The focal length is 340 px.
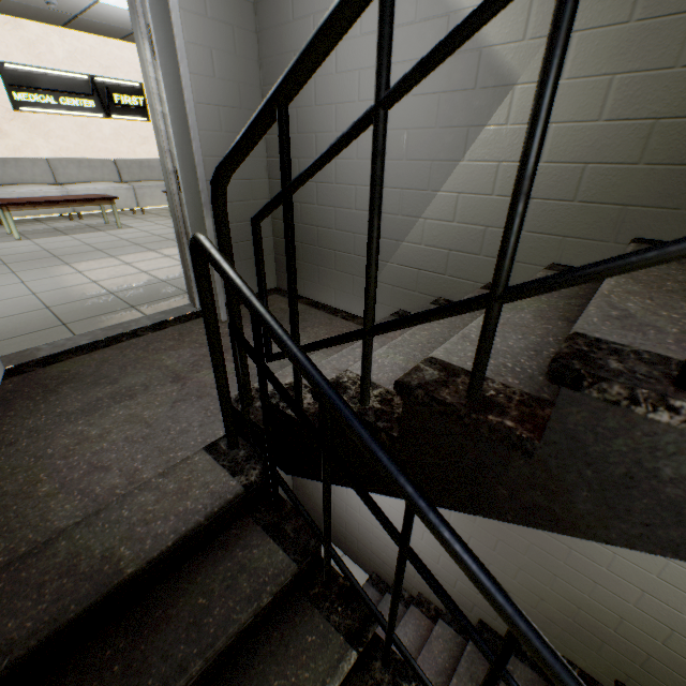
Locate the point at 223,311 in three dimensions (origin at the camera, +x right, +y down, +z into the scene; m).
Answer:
(-0.95, -0.25, 2.72)

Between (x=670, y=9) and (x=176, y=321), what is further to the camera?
(x=176, y=321)

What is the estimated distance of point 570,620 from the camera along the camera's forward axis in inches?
101

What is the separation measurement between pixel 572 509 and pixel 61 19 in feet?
32.3

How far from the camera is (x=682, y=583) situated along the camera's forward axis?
6.46ft

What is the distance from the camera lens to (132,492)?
136 cm

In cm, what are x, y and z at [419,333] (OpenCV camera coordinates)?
(33, -4, 146)

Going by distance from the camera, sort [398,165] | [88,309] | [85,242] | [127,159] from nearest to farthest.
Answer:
[398,165], [88,309], [85,242], [127,159]

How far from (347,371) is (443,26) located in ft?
6.32

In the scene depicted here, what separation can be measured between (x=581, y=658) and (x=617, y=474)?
329cm

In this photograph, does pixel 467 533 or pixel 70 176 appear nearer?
pixel 467 533

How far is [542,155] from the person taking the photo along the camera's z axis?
1708 mm

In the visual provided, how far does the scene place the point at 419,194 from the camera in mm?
2195

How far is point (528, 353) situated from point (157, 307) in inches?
118

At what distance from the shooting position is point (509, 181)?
184cm

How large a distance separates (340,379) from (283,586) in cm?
87

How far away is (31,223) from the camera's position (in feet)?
21.4

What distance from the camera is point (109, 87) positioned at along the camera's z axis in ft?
24.0

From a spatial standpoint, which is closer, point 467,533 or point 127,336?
point 127,336

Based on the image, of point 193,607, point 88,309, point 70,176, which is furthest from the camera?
point 70,176

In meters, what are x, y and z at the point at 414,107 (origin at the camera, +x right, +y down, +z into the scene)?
(0.42, -1.39, 2.03)

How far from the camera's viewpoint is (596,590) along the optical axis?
234 cm

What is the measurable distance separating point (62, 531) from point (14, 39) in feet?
30.5
